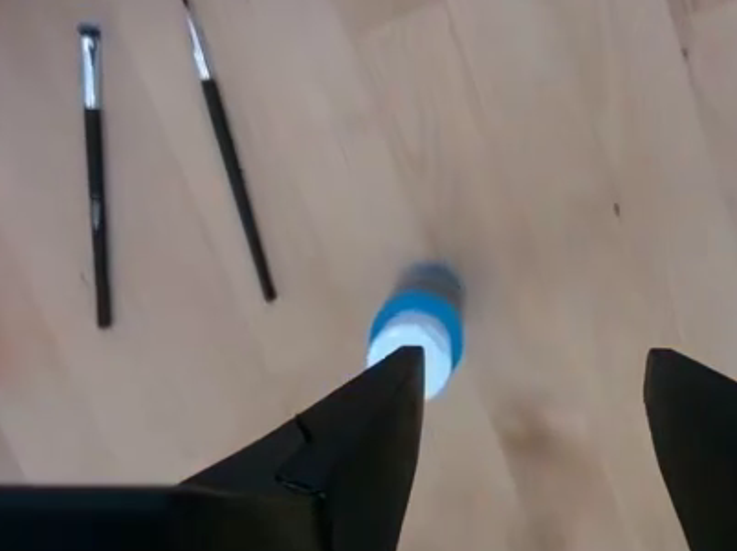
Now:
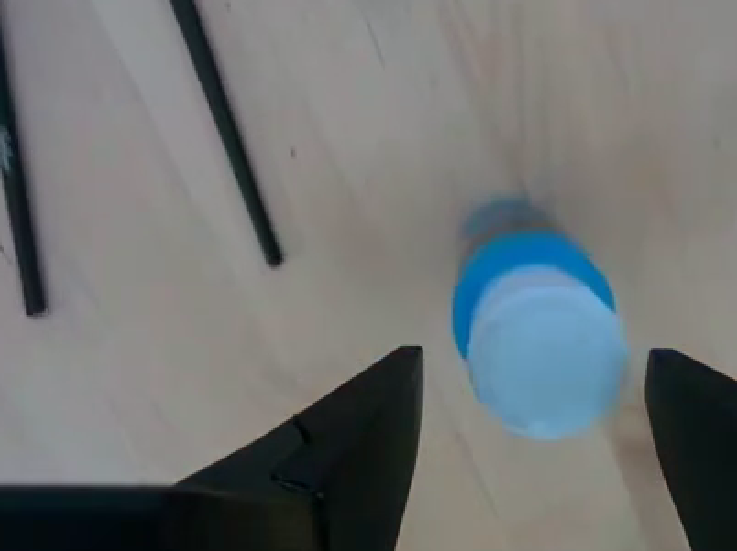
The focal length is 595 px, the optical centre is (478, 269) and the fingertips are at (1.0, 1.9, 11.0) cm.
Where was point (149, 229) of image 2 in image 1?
[187, 272]
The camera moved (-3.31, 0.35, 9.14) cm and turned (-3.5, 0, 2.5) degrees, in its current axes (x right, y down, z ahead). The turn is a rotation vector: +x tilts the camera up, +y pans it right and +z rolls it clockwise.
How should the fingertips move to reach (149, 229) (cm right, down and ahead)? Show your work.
In image 1: (187, 272)
Lens distortion: small
Without the rotation = (187, 272) rotated by (3.5, 0, -2.5) degrees = (186, 248)
Parallax in x = 186 − 149 = 37 px
Pixels from centre = 186 − 478 = -292 px
Depth = (focal length × move right − pixels from centre × move ahead) ÷ parallax = (595 × (-3.31) − (-292) × 9.14) ÷ 37 = (-1969.45 − (-2668.88)) ÷ 37 = 699.43 ÷ 37 = 18.9 cm
Right of the camera ≈ -10.6 cm
Down from the camera ≈ -1.3 cm
From the fingertips = (right, down, depth) − fingertips = (-10.6, -1.3, 18.9) − (1.0, 1.9, 11.0) = (-11.6, -3.2, 7.9) cm
Between the fingers? no
